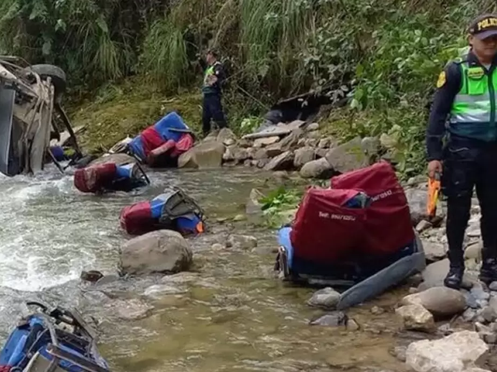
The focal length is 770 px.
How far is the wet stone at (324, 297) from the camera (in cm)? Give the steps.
Edges: (307, 300), (340, 300)
True size ≈ 18.5 cm
Size in the image = 340 − 307 = 33 px
Distance from the camera = focal length × true size / size in the image = 770 × 18.5 / 33 = 431.7 cm
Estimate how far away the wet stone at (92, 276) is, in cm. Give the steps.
Edges: (81, 273), (103, 276)
True size ≈ 15.8 cm
Size in the image = √((103 − 81)² + (276 − 273)²) = 22 px
Distance from the camera = focal length × true size / size in the image = 770 × 15.8 / 22 = 553.0 cm
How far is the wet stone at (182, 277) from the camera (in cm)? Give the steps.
Edges: (161, 281), (197, 274)
True size ≈ 24.1 cm
Size in the image = √((197 − 161)² + (281 − 274)²) = 37 px
Distance from the camera = focal length × true size / size in the image = 770 × 24.1 / 37 = 501.5 cm
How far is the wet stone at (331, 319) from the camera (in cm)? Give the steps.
Edges: (309, 323), (348, 317)
True size ≈ 20.9 cm
Size in the image = √((348 − 309)² + (323 − 317)²) = 39 px
Distance from the camera = focal length × true size / size in the image = 770 × 20.9 / 39 = 412.6 cm
